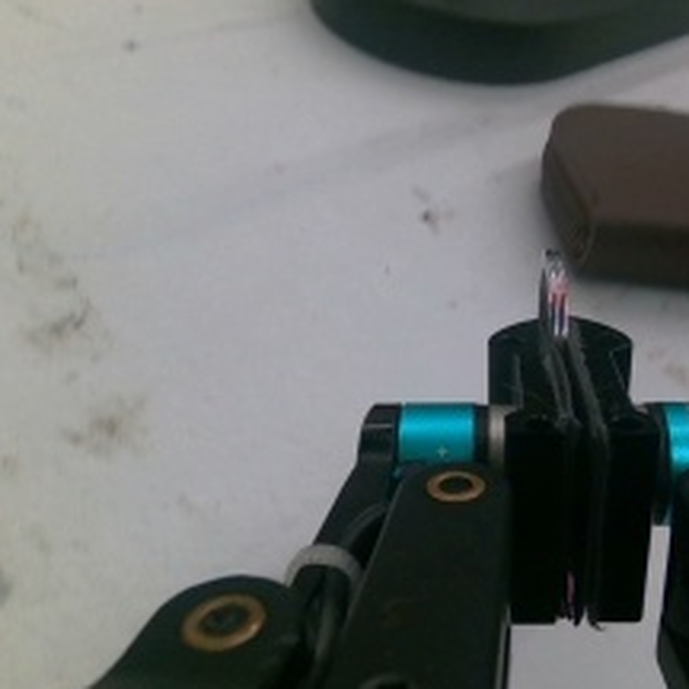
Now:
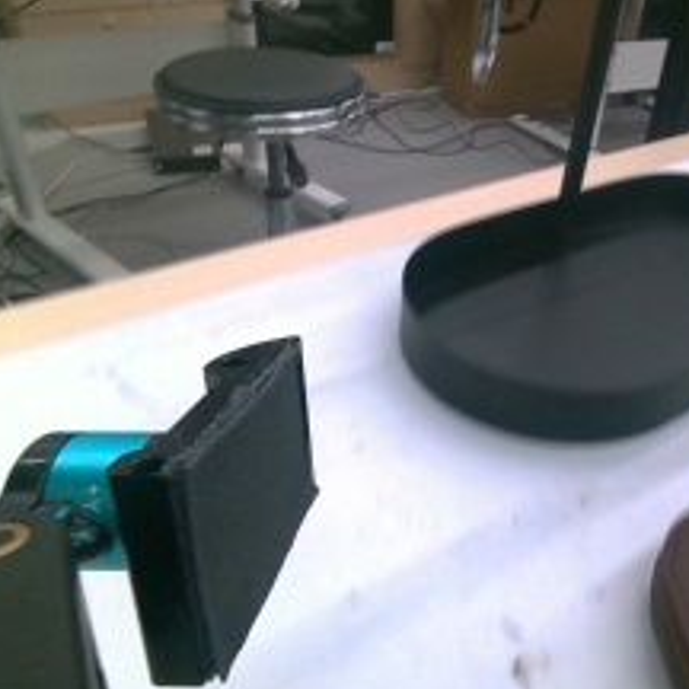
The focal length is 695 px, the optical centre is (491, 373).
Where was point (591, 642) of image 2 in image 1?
[489, 206]
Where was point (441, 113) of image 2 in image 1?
out of view
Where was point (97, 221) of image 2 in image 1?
out of view
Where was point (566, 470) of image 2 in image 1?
[469, 101]
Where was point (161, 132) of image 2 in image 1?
out of view
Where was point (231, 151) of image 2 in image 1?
out of view
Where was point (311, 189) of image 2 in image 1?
out of view
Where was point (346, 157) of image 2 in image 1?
out of view
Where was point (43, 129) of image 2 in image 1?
out of view
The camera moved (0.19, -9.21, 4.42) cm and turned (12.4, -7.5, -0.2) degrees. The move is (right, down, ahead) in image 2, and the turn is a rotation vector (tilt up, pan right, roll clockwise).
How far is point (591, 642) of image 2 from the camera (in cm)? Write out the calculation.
In image 1: (489, 206)
Lens distortion: small
Corrected for the turn = (489, 206) rotated by (-12.4, 7.5, 0.2) degrees = (580, 359)
Disparity in y = 359 - 642 = -283 px
Pixels from centre = 359 - 373 = -14 px
Depth = (focal length * move down - pixels from centre * move ahead) / disparity = (695 * (-9.21) - (-14) * 4.42) / (-283) = (-6400.95 - (-61.88)) / (-283) = -6339.07 / (-283) = 22.4 cm
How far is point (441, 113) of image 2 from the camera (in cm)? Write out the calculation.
In image 1: out of view, so can't triangulate
Estimated depth: about 262.5 cm
